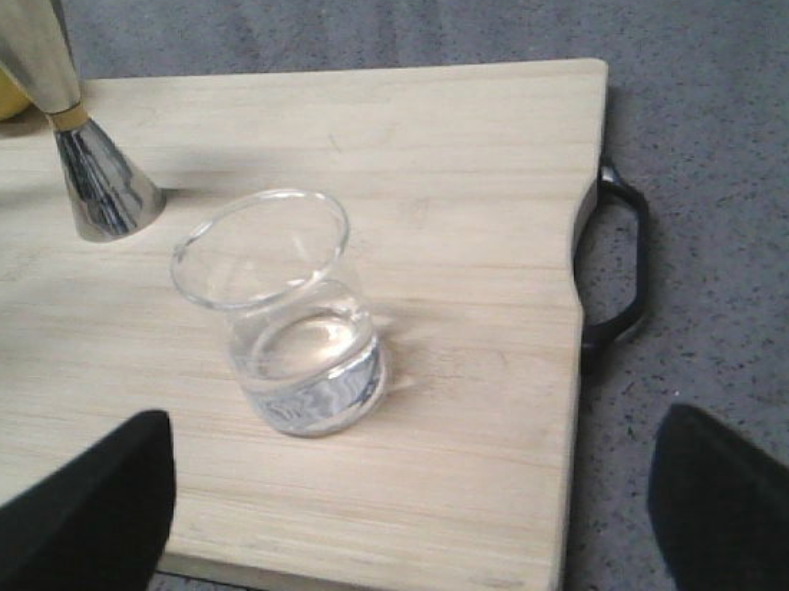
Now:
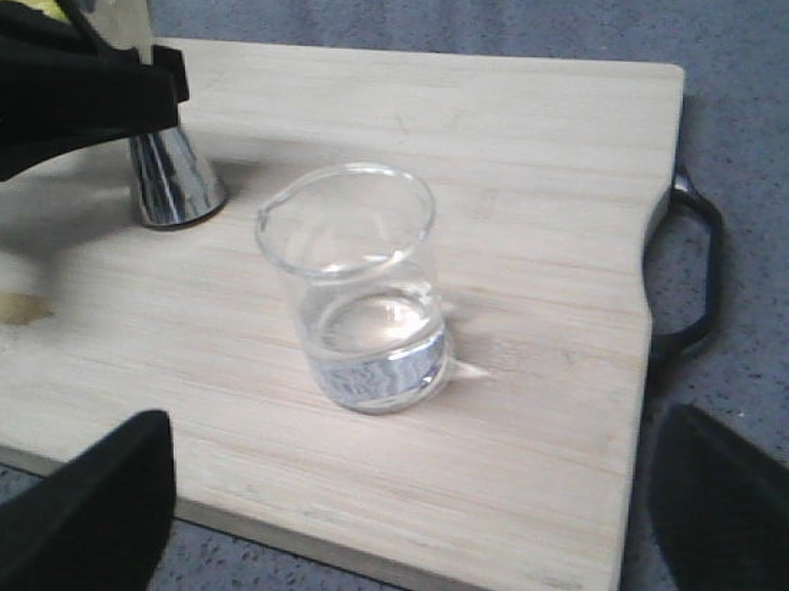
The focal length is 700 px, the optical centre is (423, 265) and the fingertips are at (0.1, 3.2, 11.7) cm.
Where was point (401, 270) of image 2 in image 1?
[326, 290]
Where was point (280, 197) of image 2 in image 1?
[196, 232]
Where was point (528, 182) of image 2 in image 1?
[459, 189]
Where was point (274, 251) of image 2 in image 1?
[193, 289]
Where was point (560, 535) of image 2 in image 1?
[500, 535]
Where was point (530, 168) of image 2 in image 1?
[460, 174]
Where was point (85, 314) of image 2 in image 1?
[23, 370]
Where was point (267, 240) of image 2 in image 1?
[184, 279]
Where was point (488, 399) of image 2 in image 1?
[427, 408]
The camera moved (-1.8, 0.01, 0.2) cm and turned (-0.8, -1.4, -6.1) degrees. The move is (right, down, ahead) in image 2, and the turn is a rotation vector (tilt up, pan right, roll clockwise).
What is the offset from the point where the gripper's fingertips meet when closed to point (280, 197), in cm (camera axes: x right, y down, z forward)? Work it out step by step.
In image 1: (196, 232)
Lens distortion: small
Corrected for the turn = (196, 232) rotated by (0.8, 1.4, 6.1) degrees = (220, 200)
Shift in x = 220 - 280 = -60 px
Pixels from centre = 220 - 423 = -203 px
Depth = (focal length * move right - pixels from centre * move ahead) / shift = (700 * (-1.8) - (-203) * 0.2) / (-60) = (-1260 - (-40.6)) / (-60) = -1219.4 / (-60) = 20.3 cm
Right of the camera = (x - centre x) * depth / focal length = (280 - 423) * 20.3 / 700 = -4.1 cm
Down from the camera = (y - centre y) * depth / focal length = (197 - 265) * 20.3 / 700 = -2.0 cm
Offset = (right, down, depth) - fingertips = (-4.1, -2.0, 20.3) - (0.1, 3.2, 11.7) = (-4.2, -5.2, 8.6) cm
Between the fingers? no
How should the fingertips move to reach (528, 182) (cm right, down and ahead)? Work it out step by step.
In image 1: (459, 189)
Lens distortion: small
Corrected for the turn = (459, 189) rotated by (0.8, 1.4, 6.1) degrees = (485, 184)
Shift in x = 485 - 528 = -43 px
Pixels from centre = 485 - 423 = 62 px
Depth = (focal length * move right - pixels from centre * move ahead) / shift = (700 * (-1.8) - 62 * 0.2) / (-43) = (-1260 - 12.4) / (-43) = -1272.4 / (-43) = 29.6 cm
Right of the camera = (x - centre x) * depth / focal length = (528 - 423) * 29.6 / 700 = 4.4 cm
Down from the camera = (y - centre y) * depth / focal length = (182 - 265) * 29.6 / 700 = -3.5 cm
Offset = (right, down, depth) - fingertips = (4.4, -3.5, 29.6) - (0.1, 3.2, 11.7) = (4.3, -6.7, 17.9) cm
Between the fingers? no
